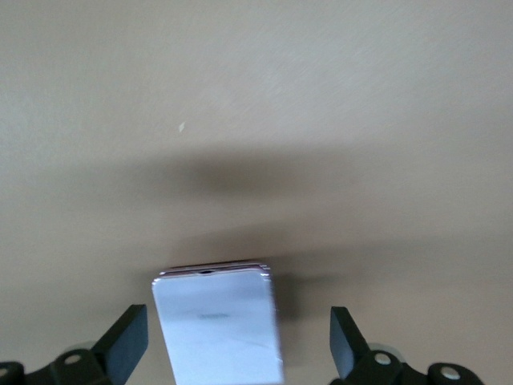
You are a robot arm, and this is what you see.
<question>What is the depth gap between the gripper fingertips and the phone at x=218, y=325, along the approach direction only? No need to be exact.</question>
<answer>0.03 m</answer>
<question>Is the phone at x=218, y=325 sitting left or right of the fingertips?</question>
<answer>left</answer>
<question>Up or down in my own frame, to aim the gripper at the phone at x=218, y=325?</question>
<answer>down</answer>
